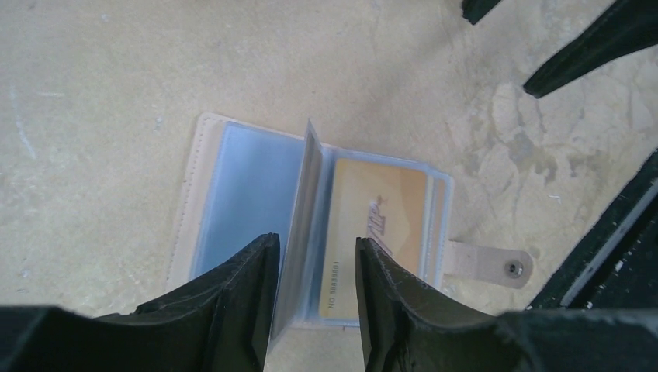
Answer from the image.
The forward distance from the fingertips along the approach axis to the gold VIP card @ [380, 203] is 4 centimeters.
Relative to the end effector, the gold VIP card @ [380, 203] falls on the right.
